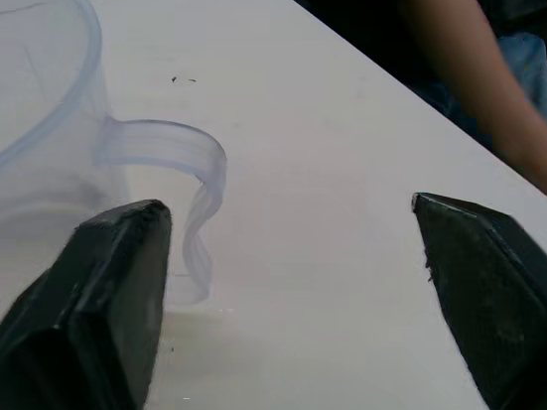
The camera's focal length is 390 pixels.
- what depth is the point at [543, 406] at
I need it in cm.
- 6.1 cm
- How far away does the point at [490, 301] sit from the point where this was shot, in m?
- 0.069 m
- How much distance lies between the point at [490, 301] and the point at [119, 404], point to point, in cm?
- 6.7 cm
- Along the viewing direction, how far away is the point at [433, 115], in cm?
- 25.0 cm
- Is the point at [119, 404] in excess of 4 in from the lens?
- No
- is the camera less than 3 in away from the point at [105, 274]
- Yes
